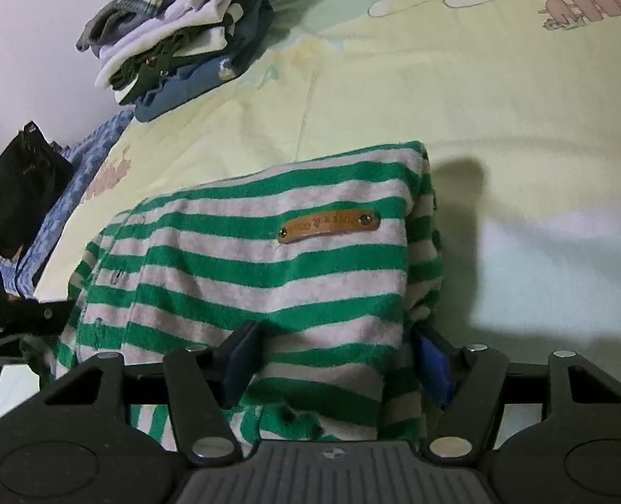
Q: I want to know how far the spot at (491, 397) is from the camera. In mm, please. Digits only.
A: 70
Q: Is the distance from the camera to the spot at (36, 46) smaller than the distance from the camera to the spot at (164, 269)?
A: no
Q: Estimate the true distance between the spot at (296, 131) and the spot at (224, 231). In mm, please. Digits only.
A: 173
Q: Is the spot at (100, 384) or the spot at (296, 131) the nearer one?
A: spot at (100, 384)
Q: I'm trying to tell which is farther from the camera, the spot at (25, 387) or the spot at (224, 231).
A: spot at (25, 387)
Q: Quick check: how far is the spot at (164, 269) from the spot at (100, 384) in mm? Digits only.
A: 83
